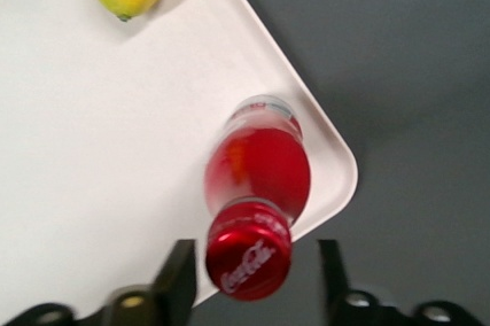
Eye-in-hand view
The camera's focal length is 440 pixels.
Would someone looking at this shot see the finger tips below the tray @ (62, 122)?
Yes.

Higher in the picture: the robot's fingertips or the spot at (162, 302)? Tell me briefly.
In the picture, the robot's fingertips appear higher than the spot at (162, 302).

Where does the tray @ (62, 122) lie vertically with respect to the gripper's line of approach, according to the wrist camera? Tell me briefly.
Shift 2.5 cm up to line up.

